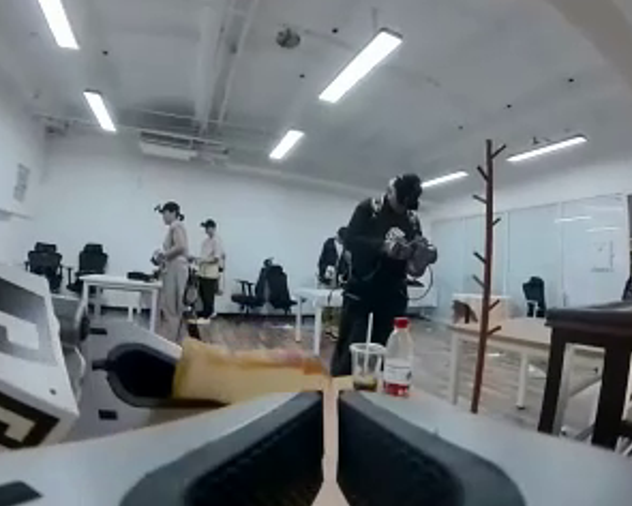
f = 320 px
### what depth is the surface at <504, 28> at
~2.75 metres

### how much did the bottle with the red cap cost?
i can't tell its price from the photo.

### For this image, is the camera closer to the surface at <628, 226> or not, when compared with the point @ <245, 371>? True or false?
False

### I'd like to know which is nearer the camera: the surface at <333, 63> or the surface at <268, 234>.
The surface at <333, 63>

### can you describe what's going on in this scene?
it's a bright, white-walled room with long ceiling lights, tables and black office chairs. a few people in caps are standing around, and one in dark clothes is looking down at something in their hands. up close there's a table with a clear cup with a straw and a bottle with a red cap, just past the gripper's dark jaws.

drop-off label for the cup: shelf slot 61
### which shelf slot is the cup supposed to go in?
slot 61

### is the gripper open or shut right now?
it looks closed, or very nearly, with just a thin gap between the jaws.

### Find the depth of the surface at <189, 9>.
~2.67 metres

